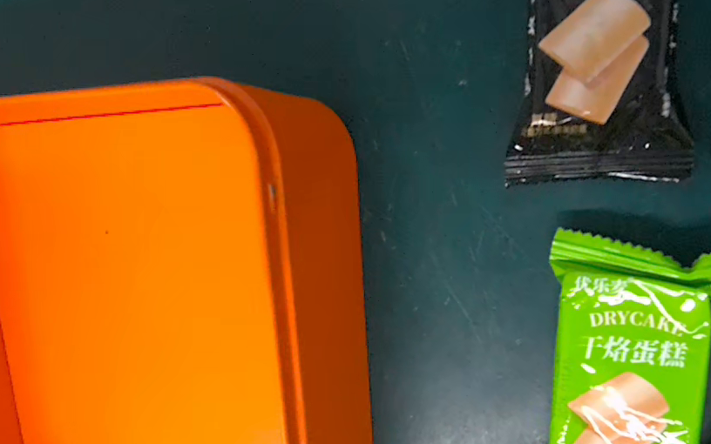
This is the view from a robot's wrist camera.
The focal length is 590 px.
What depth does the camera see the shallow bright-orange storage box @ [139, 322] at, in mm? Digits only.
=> 253
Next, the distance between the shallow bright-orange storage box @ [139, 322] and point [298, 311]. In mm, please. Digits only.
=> 111
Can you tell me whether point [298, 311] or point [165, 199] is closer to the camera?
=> point [298, 311]
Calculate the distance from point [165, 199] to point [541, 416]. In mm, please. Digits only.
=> 164
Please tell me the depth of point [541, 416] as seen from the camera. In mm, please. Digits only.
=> 195
